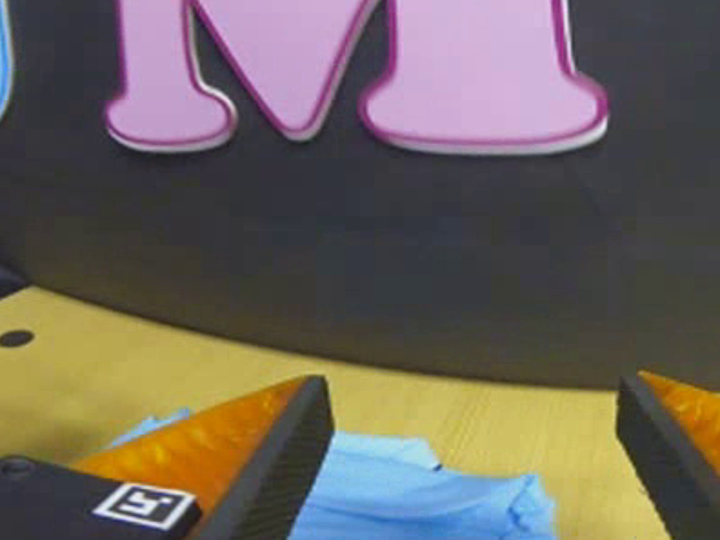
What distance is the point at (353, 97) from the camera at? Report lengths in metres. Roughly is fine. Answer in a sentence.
The distance from the camera to the point at (353, 97) is 0.33m.
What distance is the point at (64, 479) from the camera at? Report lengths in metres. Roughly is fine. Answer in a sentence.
The distance from the camera to the point at (64, 479) is 0.09m.
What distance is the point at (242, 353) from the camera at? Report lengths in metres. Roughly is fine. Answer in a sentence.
The distance from the camera to the point at (242, 353) is 0.61m.
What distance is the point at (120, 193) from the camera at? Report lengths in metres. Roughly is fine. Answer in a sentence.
The distance from the camera to the point at (120, 193) is 0.45m.
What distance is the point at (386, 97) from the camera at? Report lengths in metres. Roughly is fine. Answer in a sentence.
The distance from the camera to the point at (386, 97) is 0.32m.
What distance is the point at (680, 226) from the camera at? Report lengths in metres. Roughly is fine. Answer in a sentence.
The distance from the camera to the point at (680, 226) is 0.32m.
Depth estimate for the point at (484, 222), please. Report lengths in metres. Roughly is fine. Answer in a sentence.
The range from the camera to the point at (484, 222) is 0.36m.
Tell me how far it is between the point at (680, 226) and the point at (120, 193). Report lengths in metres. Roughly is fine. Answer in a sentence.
In the real scene, the point at (680, 226) and the point at (120, 193) are separated by 0.45m, point to point.
